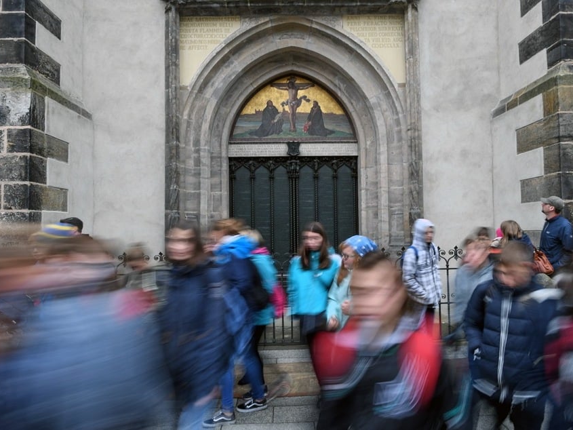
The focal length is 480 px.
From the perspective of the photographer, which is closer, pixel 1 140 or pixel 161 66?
pixel 1 140

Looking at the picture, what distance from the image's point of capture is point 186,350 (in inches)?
93.1

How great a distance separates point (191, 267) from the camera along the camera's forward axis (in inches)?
98.3

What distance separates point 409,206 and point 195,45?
4.13 m

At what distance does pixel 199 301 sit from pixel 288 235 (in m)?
5.64

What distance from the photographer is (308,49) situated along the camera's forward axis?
25.0 ft

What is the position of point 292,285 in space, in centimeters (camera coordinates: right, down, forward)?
(5, 52, 360)

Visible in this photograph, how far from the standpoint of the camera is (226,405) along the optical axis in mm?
3645

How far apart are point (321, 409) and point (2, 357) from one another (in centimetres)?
115

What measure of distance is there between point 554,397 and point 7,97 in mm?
6107

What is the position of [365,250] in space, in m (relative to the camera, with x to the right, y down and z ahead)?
(0.57, 0.26, 3.46)

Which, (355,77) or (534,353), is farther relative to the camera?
(355,77)

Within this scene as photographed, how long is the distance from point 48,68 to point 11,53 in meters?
0.57

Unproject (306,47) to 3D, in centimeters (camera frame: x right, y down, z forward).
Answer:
(32, -265, 763)

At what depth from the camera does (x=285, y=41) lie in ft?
25.0

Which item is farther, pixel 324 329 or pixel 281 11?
pixel 281 11

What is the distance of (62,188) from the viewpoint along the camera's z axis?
6.37m

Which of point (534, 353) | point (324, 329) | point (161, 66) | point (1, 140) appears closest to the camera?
point (534, 353)

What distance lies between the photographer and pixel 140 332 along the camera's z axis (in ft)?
6.63

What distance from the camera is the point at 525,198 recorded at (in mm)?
6433

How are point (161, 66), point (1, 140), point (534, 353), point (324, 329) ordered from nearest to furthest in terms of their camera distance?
point (534, 353) → point (324, 329) → point (1, 140) → point (161, 66)

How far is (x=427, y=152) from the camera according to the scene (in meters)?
7.33

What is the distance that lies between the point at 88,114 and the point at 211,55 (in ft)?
6.65
